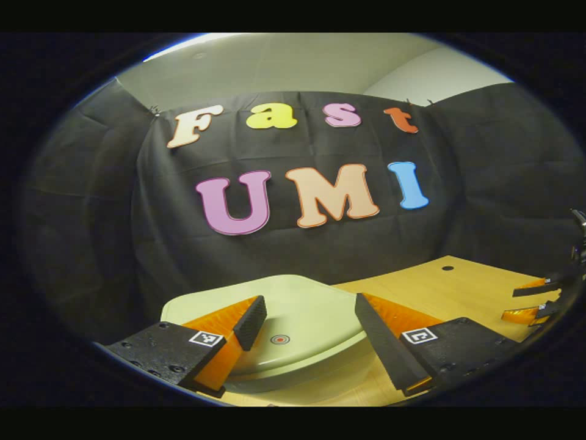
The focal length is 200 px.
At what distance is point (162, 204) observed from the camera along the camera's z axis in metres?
0.725

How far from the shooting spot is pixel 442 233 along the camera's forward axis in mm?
743

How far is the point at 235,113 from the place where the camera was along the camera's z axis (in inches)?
31.38

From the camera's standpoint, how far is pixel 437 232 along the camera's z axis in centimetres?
74.5

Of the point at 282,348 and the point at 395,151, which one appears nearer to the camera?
the point at 282,348

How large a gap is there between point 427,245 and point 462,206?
1.050ft

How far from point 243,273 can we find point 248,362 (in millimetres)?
683

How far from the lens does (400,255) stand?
2.538ft

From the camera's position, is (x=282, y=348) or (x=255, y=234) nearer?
(x=282, y=348)

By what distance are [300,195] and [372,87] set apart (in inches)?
89.94

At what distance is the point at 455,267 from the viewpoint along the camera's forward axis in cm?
60.5

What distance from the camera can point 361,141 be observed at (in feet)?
2.671

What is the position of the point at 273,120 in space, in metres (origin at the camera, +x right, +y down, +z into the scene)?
(-0.103, -0.547, 0.812)

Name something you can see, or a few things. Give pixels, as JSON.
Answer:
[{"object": "bin lid", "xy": [297, 305]}]

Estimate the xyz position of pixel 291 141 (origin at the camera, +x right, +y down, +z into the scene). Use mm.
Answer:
(-13, -401, 801)

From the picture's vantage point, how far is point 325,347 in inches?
4.16

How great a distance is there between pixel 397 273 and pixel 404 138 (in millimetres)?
781

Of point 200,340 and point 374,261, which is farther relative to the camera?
point 374,261
